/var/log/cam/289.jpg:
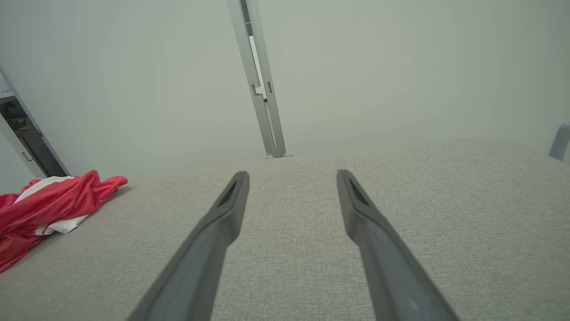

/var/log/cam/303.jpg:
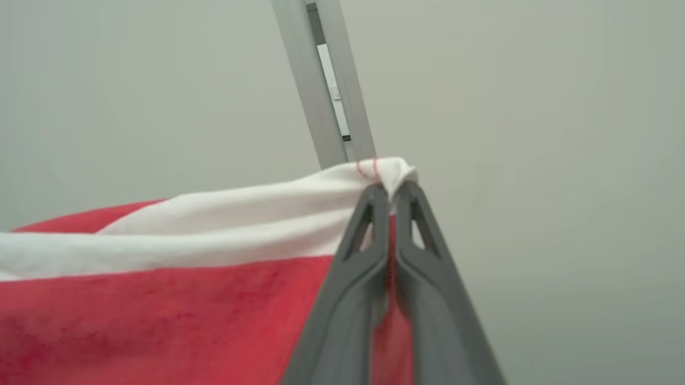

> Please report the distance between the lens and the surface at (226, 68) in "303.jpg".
Approximately 0.583 m.
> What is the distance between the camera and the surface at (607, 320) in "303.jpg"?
Approximately 0.560 m.
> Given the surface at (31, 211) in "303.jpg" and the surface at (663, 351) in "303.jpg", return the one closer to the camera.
The surface at (663, 351) in "303.jpg".
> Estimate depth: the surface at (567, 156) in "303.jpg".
Approximately 0.491 m.
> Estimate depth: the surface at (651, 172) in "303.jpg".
Approximately 0.467 m.
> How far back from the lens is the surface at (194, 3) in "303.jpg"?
Approximately 0.558 m.
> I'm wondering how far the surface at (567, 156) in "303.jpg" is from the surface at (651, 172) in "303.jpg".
Approximately 0.094 m.
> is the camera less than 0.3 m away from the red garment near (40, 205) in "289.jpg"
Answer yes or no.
No.
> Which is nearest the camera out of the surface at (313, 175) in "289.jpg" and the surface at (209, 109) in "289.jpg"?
The surface at (313, 175) in "289.jpg".
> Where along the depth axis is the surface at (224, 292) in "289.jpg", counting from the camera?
Approximately 0.230 m.
